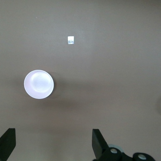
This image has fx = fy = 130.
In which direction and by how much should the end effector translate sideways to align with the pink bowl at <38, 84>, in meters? Roughly 0.096 meters to the left.
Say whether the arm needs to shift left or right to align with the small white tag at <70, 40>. Easy: right.
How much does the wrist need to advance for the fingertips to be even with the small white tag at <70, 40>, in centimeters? That'd be 38.8 centimeters.
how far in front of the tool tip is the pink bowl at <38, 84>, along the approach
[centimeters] Approx. 41.0 centimeters.
